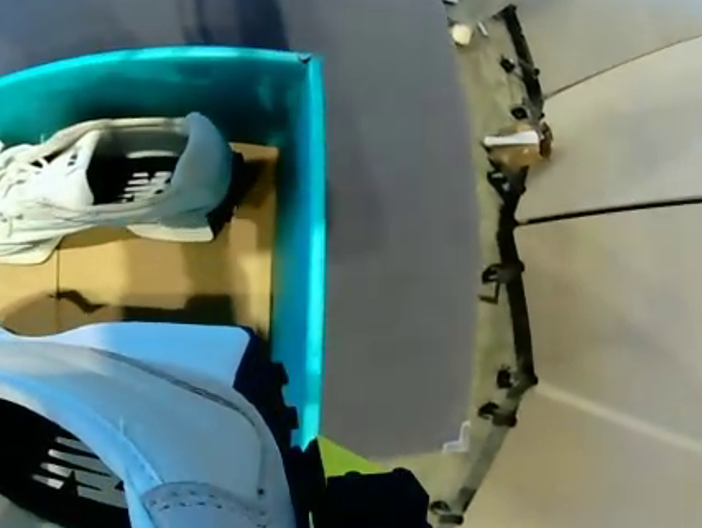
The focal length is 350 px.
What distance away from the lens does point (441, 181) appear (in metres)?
0.386

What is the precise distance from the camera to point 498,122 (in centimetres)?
145.9

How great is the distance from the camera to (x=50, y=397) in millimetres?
54

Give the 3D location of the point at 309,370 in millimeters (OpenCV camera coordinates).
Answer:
(-21, 57, 180)

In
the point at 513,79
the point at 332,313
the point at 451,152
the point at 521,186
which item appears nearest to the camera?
the point at 332,313

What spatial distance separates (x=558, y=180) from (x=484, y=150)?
385 mm

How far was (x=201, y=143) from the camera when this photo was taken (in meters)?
0.183

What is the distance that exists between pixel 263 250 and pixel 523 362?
147.1cm

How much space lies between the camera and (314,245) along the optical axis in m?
0.183

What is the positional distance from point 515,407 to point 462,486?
42.7cm

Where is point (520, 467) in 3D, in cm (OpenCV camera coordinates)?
(72.4, 76.8, 110.2)

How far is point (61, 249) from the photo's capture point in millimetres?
242

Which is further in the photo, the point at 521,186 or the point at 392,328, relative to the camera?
the point at 521,186

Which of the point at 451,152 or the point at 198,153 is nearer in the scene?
the point at 198,153

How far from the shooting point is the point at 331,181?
1.114 ft

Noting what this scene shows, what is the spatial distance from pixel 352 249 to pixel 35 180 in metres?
0.284

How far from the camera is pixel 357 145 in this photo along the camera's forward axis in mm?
352
